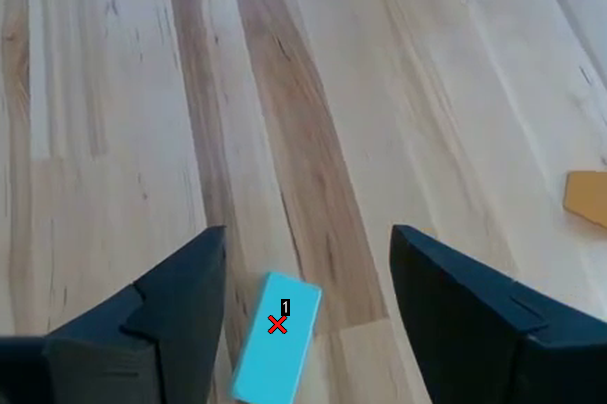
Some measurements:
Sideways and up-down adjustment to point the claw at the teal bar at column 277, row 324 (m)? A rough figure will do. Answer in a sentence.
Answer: Before approaching the teal bar at column 277, row 324, the arm must first move 0.01 m to the left and 0.09 m down.
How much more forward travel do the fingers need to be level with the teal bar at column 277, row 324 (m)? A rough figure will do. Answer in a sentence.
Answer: The axial distance from the jaws to the teal bar at column 277, row 324 is 0.08 m.
